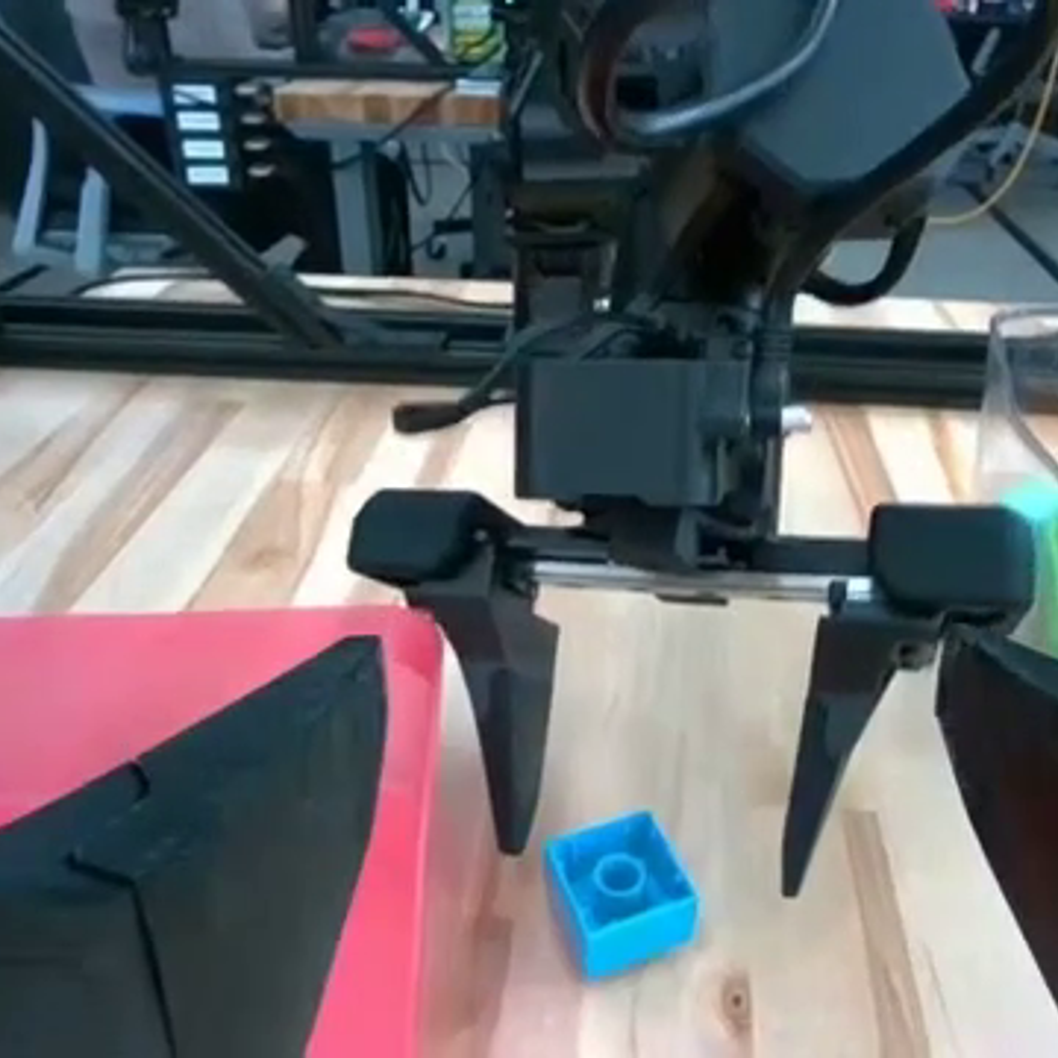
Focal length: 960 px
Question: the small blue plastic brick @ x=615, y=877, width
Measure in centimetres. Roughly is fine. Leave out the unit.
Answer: 4

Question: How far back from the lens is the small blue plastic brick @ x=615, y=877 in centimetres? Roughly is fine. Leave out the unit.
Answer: 26

